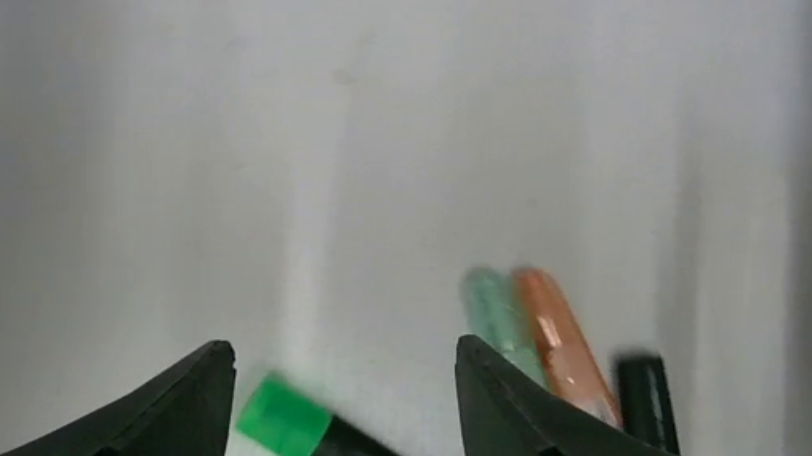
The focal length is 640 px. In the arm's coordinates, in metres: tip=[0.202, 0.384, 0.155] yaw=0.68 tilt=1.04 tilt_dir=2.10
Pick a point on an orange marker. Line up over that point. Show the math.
Orange marker: at (575, 378)
Spot straight below the gripper: (284, 361)
Error right in the image: about 0.129 m
Error up in the image: about -0.009 m
Image right, in the arm's axes = (cos(yaw), sin(yaw)) = (cos(0.68), sin(0.68)) = (0.778, 0.629)
Image up, in the arm's axes = (-sin(yaw), cos(yaw)) = (-0.629, 0.778)
Move = error right * image right + error up * image up = 0.129 * (0.778, 0.629) + (-0.009) * (-0.629, 0.778) = (0.106, 0.074) m
Goal = tip + move = (0.202, 0.384) + (0.106, 0.074) = (0.308, 0.458) m
Distance to move = sqrt(0.106^2 + 0.074^2) = 0.129 m
Lined up before moving (within 0.02 m)? 0.129 >= 0.02, so no
